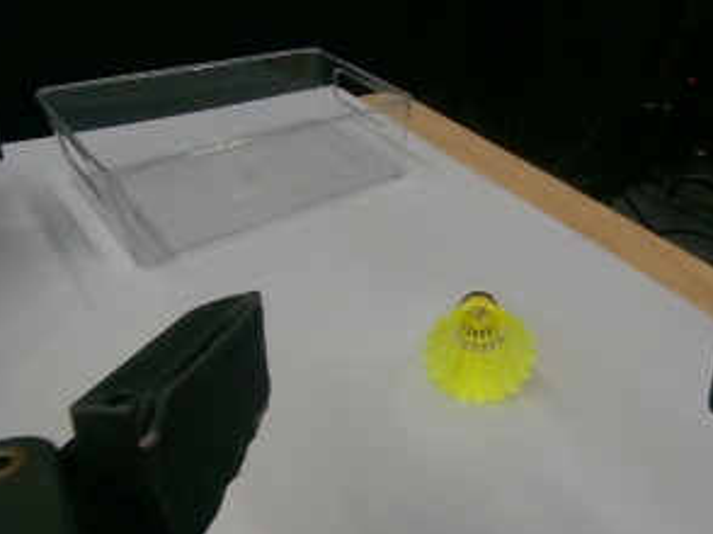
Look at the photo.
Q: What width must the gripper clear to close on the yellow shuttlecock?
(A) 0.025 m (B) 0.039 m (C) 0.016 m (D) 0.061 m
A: D
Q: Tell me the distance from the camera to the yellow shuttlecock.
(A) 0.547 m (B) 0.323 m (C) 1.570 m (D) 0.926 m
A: B
